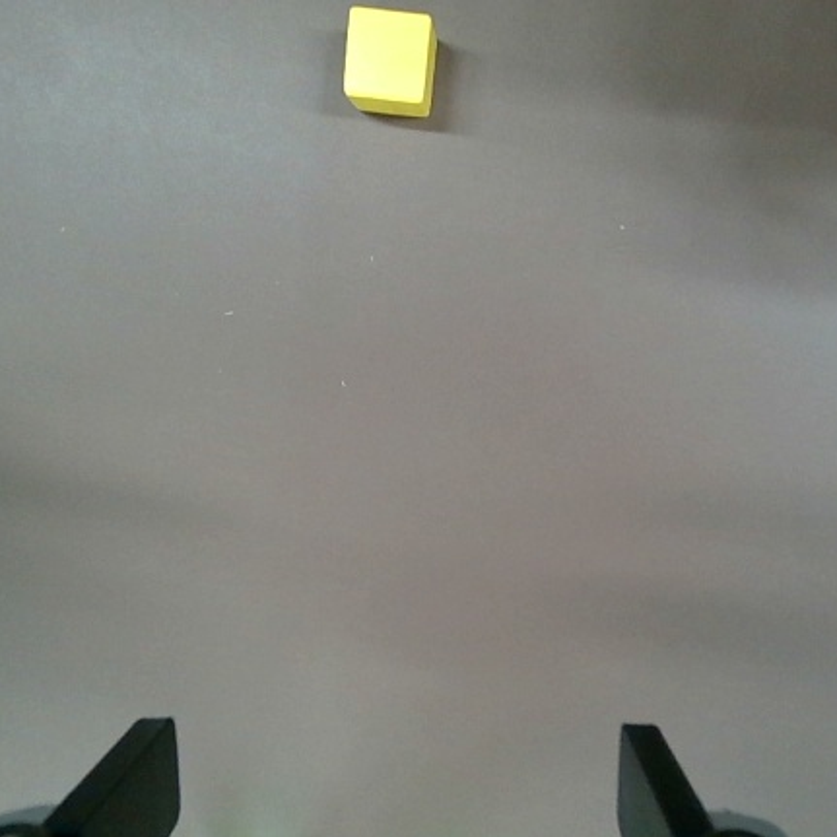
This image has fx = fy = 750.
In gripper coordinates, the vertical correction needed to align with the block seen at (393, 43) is 28.0cm up.
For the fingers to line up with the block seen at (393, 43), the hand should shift 2.3cm to the left.
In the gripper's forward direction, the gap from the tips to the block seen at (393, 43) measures 31.9cm.
